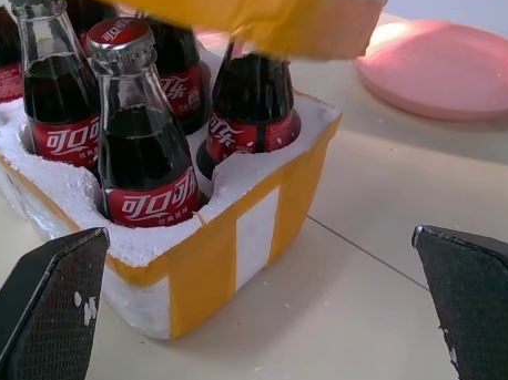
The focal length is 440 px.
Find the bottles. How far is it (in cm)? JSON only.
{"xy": [138, 141], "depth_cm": 19.6}
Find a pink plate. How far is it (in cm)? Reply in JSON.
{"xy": [446, 63], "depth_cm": 48.1}
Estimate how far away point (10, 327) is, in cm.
6.3
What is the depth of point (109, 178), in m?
0.207
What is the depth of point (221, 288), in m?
0.267
